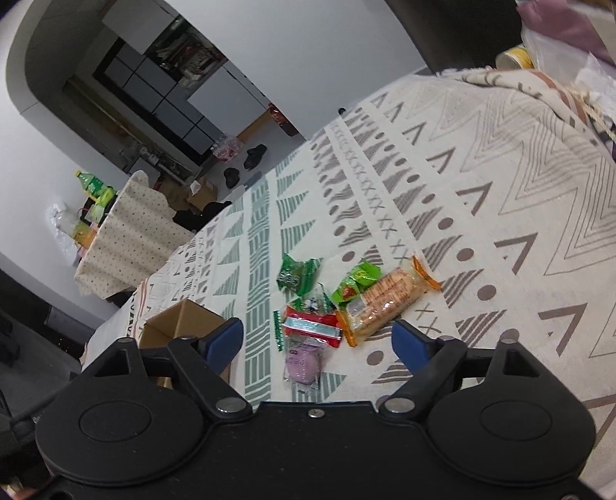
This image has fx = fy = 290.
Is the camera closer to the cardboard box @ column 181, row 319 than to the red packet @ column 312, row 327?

no

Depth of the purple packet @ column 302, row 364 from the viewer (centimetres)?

28.1 centimetres

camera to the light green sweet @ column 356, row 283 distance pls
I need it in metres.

0.295 metres

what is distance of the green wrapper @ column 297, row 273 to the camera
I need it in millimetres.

368 millimetres

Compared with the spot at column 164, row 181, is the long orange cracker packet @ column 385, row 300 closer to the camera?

yes

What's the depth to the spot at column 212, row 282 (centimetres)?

55.6 centimetres

